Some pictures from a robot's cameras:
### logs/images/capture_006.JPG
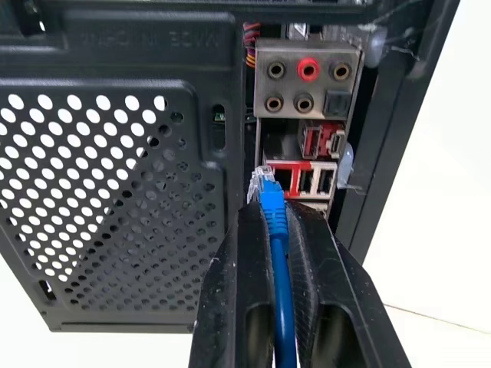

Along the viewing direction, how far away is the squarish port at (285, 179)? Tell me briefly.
Around 0.131 m.
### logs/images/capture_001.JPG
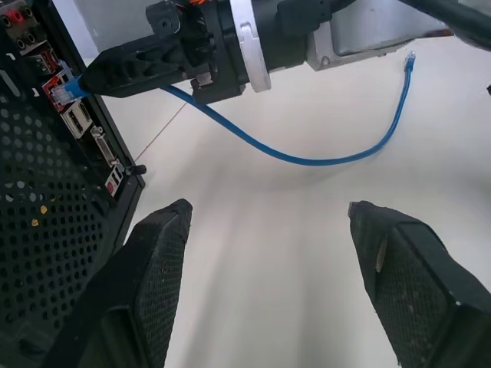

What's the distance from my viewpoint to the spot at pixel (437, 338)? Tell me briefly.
Maybe 0.061 m.
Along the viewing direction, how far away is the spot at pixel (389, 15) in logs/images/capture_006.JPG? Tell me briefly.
Close to 0.091 m.
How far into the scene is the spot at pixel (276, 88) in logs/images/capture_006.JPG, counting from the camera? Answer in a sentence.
It's 0.108 m away.
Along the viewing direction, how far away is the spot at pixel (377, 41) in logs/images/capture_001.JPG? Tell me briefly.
0.149 m, roughly.
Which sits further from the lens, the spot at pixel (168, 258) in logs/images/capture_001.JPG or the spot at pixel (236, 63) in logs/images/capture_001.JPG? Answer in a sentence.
The spot at pixel (236, 63) in logs/images/capture_001.JPG sits farther back.
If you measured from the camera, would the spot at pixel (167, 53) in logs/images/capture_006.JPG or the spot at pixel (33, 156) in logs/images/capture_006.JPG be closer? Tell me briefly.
The spot at pixel (167, 53) in logs/images/capture_006.JPG, I think.
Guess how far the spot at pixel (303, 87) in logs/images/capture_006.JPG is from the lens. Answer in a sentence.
That's 0.108 m.
